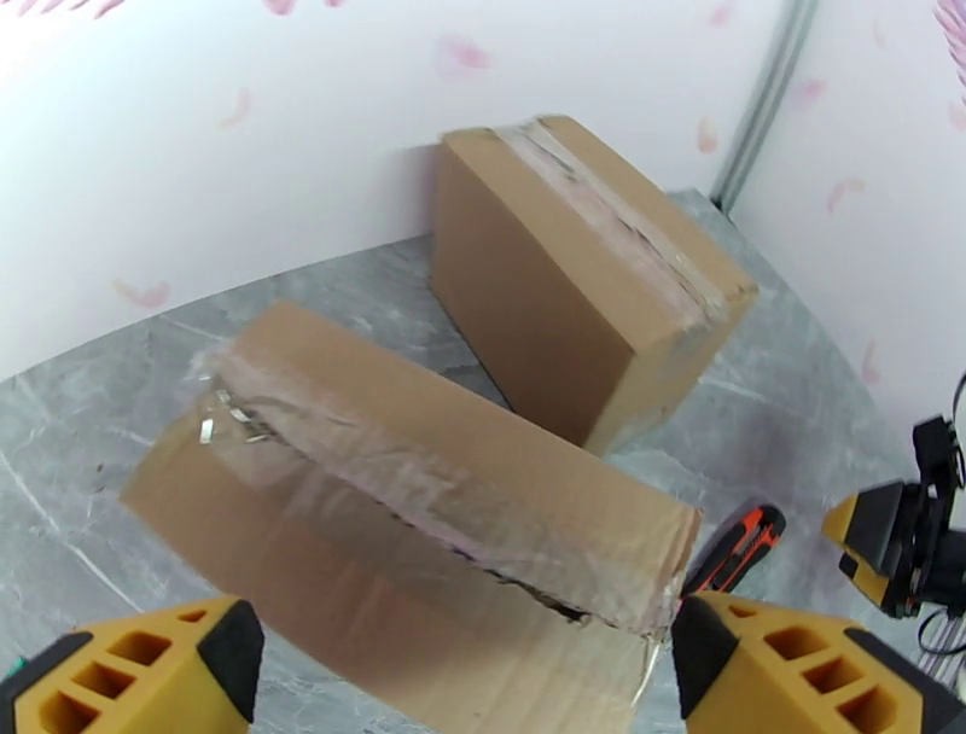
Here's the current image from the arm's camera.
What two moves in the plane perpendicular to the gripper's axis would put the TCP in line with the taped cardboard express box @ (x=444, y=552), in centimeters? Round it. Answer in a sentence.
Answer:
The in-plane displacement from the gripper axis to the taped cardboard express box @ (x=444, y=552) amounts to 1 cm to the left and 6 cm down.
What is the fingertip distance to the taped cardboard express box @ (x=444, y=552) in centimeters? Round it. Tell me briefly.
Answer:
About 10 cm from the taped cardboard express box @ (x=444, y=552).
